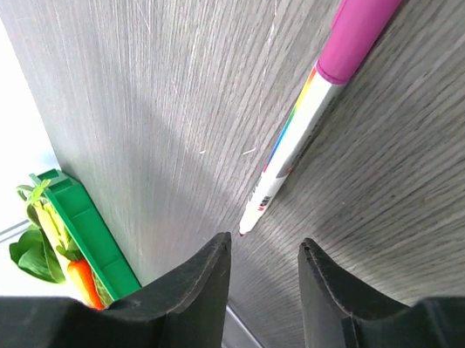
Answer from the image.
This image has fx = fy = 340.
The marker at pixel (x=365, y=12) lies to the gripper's right.
